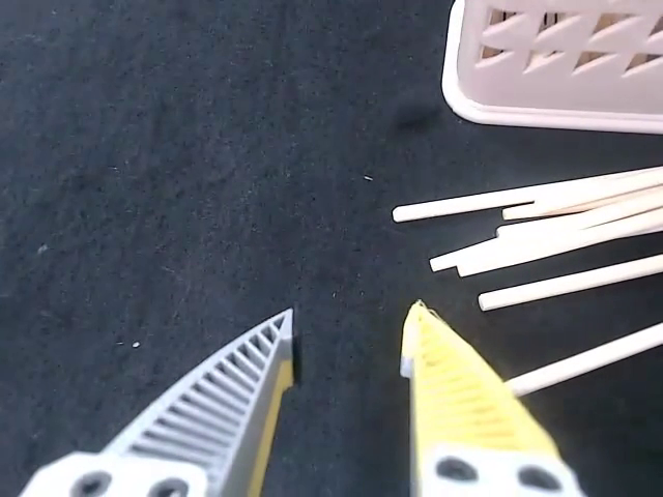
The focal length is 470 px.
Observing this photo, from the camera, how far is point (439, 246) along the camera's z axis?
0.173 m

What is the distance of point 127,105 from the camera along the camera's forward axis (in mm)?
215

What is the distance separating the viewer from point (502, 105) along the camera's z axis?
0.182 m

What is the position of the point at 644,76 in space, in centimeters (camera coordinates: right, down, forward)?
(10.6, -5.5, 15.4)

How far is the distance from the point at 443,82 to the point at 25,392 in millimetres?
203

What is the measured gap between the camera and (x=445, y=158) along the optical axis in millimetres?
184

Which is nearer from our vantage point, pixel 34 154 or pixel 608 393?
pixel 608 393

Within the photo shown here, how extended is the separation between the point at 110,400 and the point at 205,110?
0.124m

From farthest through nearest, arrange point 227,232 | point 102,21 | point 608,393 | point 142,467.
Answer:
1. point 102,21
2. point 227,232
3. point 608,393
4. point 142,467

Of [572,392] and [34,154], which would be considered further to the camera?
[34,154]

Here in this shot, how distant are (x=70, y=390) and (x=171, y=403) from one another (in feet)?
0.353

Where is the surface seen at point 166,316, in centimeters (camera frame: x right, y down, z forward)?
(-5.8, 2.8, 17.8)

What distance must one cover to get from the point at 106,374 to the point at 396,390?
105mm

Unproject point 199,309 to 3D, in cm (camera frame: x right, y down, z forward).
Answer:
(-4.5, 2.5, 17.7)

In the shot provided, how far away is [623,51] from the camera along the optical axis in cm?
14.6

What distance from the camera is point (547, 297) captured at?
0.530 ft

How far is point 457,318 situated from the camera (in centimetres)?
16.3

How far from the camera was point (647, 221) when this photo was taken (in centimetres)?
16.5

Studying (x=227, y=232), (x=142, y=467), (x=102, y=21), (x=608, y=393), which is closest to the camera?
(x=142, y=467)

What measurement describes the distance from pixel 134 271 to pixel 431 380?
0.428ft

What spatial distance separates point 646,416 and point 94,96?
0.821ft

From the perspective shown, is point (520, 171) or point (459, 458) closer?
point (459, 458)

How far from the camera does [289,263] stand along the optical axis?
17.8 cm
